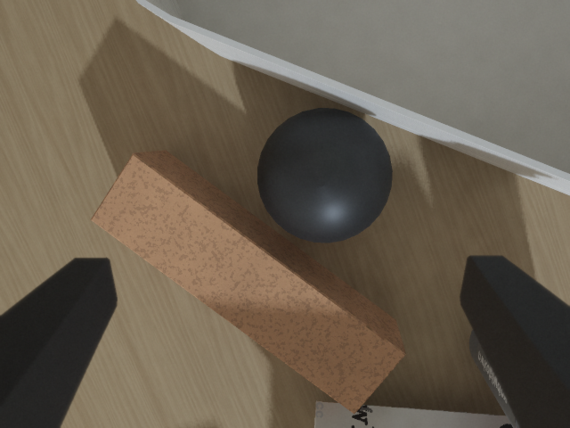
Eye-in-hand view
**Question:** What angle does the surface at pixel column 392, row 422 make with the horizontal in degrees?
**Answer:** 52

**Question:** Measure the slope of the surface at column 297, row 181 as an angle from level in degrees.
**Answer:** 20

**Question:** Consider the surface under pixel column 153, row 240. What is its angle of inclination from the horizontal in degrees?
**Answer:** 0

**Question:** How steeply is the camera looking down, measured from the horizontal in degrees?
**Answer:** 79

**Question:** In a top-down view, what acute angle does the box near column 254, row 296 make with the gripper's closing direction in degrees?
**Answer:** 36

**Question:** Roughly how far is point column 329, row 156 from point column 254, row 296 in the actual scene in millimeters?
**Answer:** 81

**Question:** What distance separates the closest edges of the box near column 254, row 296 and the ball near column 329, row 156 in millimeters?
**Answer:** 12

